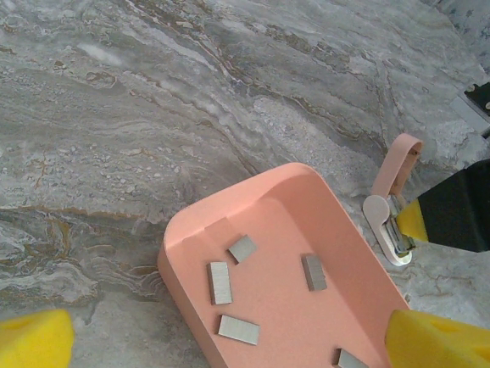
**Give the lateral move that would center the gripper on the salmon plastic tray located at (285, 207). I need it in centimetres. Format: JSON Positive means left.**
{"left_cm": -4.5}

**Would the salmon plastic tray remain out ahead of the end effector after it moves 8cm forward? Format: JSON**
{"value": true}

